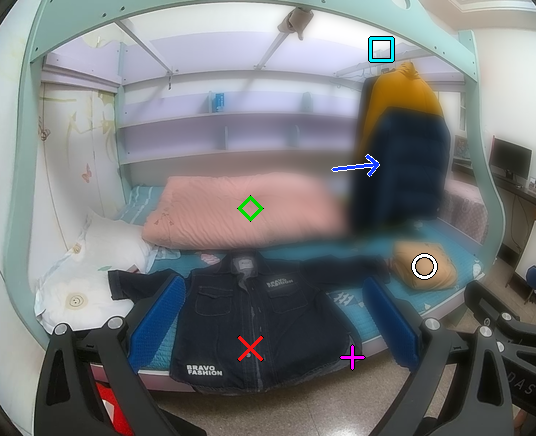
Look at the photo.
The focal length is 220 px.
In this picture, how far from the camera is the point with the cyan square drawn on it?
Close to 1.278 metres.
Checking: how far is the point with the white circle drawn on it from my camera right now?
Close to 0.699 metres.
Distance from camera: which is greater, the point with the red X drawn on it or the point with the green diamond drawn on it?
the point with the green diamond drawn on it
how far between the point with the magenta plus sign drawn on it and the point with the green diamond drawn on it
~0.759 metres
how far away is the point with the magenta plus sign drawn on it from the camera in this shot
About 0.569 metres from the camera.
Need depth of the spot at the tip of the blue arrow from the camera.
I'd say 0.806 metres.
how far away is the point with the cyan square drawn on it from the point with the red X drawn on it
Just about 2.136 metres.
